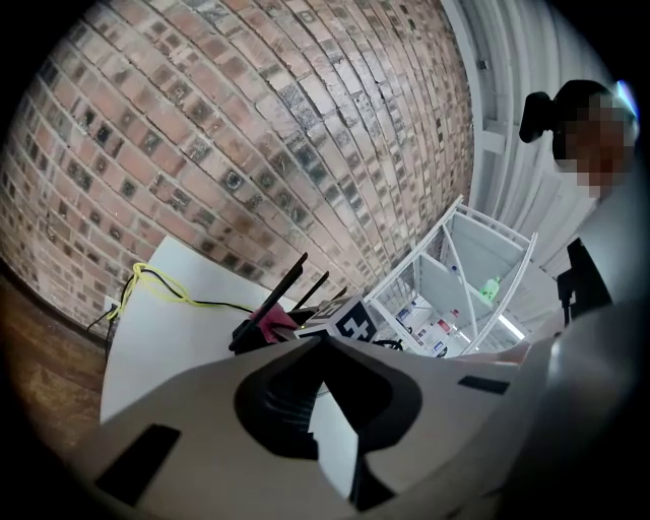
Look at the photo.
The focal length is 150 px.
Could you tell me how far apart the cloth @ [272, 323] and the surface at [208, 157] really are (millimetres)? 395 millimetres
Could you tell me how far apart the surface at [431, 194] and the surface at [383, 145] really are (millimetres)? 509 millimetres
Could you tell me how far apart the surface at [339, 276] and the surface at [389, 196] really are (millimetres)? 429 millimetres
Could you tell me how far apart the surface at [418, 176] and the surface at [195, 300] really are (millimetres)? 945 millimetres
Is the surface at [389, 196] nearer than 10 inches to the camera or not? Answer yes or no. no
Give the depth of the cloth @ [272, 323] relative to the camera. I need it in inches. 11.0 inches
